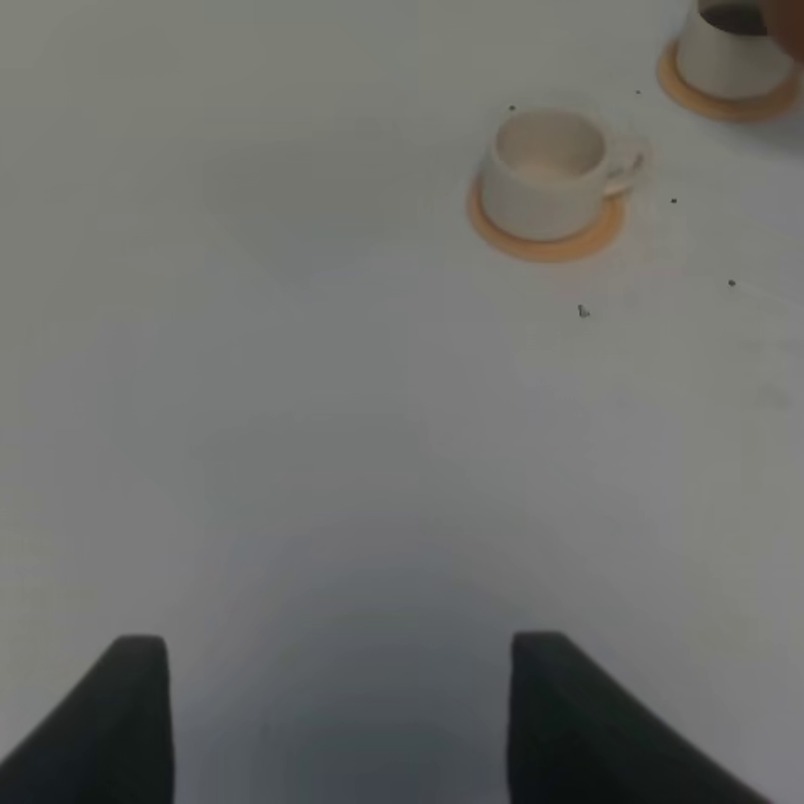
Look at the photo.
Relative to the end effector, the handle near <630, 154> falls on the right.
Relative to the end effector, the orange coaster near <752, 109> falls on the right.
In the end effector frame, the vertical misalignment between the approach axis and the orange coaster near <752, 109> is 2.6 cm up.
The fingertips would come level with the orange coaster near <752, 109> after a forward move of 31.4 cm.
For pointing at the handle near <630, 154>, the required shift in the wrist image is up.
